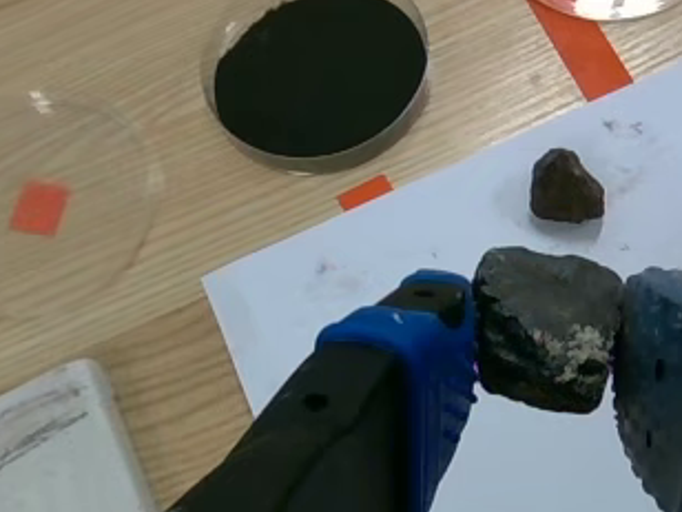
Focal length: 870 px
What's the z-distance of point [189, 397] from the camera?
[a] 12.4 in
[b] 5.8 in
a

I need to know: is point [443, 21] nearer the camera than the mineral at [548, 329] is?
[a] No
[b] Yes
a

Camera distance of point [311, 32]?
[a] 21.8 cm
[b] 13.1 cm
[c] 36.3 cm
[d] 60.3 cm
c

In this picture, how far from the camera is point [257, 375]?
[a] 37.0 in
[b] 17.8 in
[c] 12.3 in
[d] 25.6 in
c

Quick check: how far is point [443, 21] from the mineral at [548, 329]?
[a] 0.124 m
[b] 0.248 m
b

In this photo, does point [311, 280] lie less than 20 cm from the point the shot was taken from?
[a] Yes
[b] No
b

